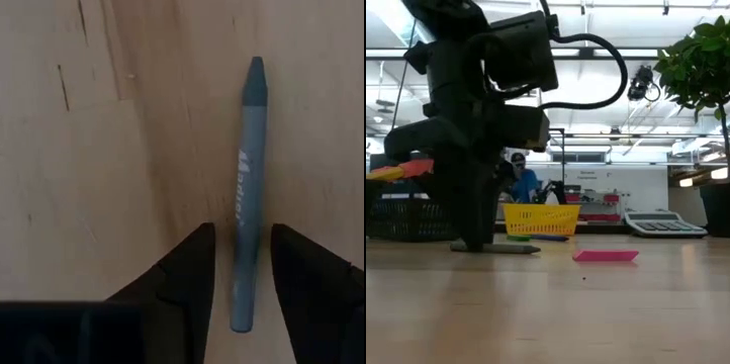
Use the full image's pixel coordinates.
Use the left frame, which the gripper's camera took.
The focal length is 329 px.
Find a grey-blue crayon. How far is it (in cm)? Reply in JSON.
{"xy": [247, 192], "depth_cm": 10.8}
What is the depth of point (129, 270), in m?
0.112
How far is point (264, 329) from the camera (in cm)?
11.8
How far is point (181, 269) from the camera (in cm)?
7.2
